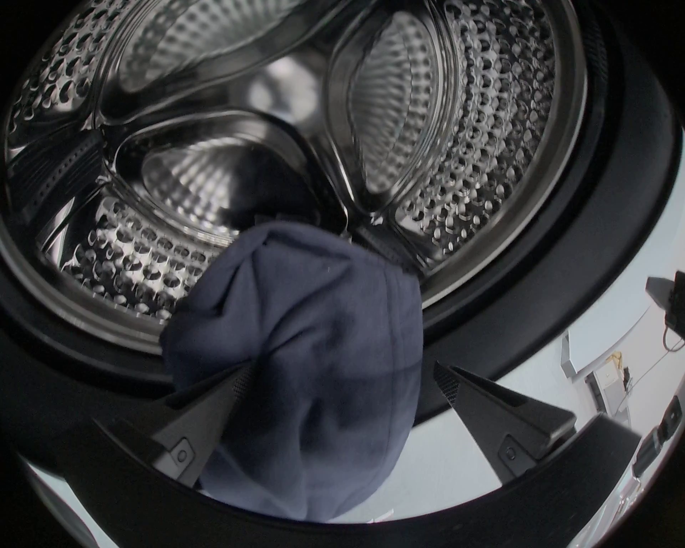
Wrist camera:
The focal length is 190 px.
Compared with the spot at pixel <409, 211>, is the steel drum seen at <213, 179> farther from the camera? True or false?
False
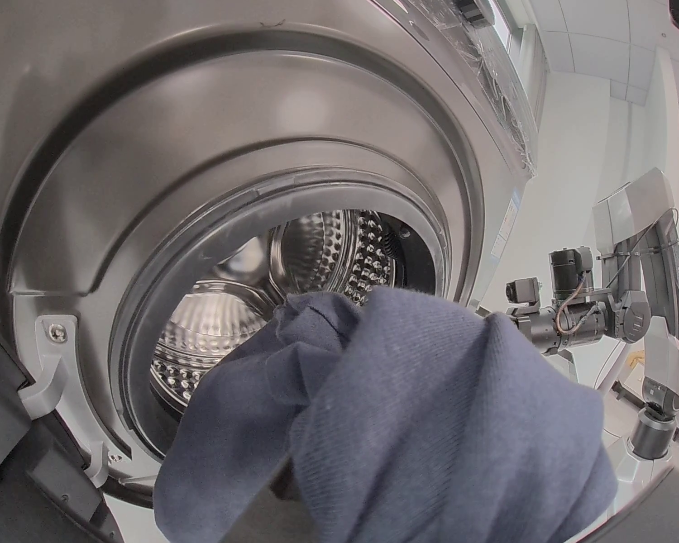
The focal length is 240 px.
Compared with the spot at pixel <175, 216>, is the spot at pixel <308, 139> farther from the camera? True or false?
True
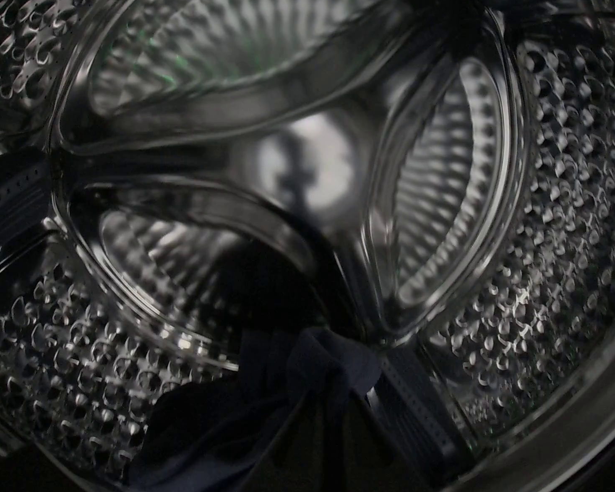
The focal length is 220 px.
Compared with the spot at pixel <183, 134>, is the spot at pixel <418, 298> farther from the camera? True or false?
True
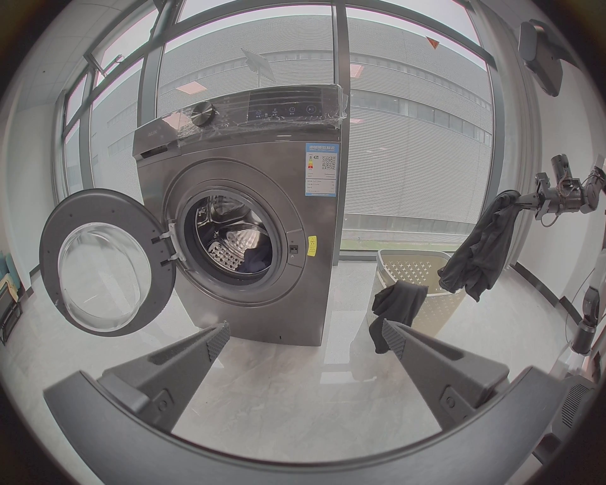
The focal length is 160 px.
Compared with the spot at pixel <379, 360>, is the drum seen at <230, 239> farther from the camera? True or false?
True
